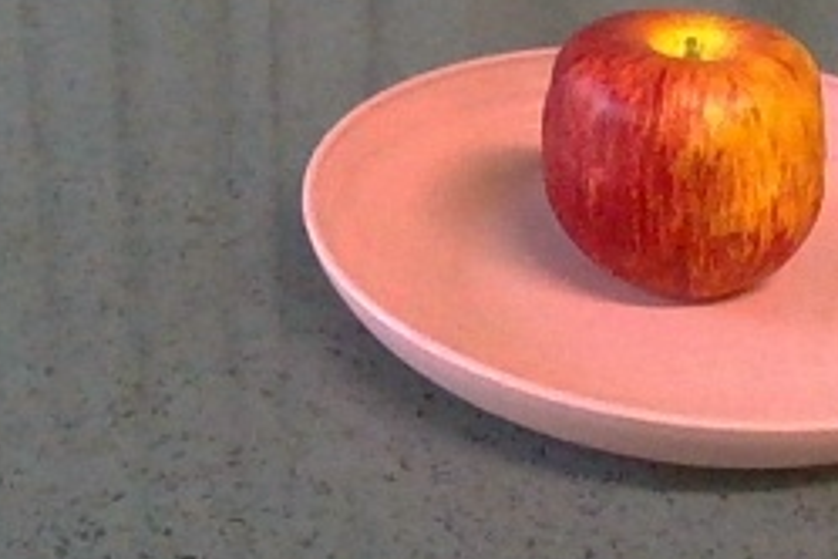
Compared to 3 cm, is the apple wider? yes
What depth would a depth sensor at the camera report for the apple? 30.4 cm
